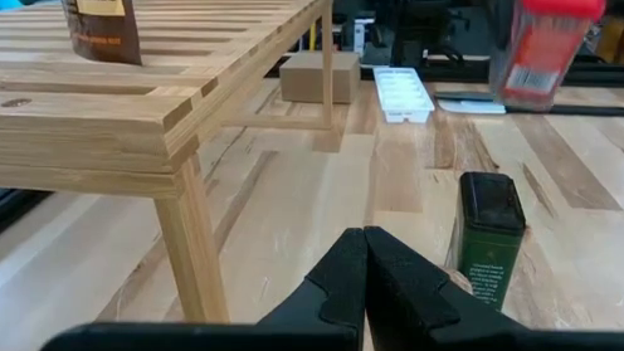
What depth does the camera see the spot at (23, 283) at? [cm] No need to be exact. approximately 30 cm
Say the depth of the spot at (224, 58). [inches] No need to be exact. approximately 7 in
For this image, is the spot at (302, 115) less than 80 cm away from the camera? yes
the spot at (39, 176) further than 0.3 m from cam no
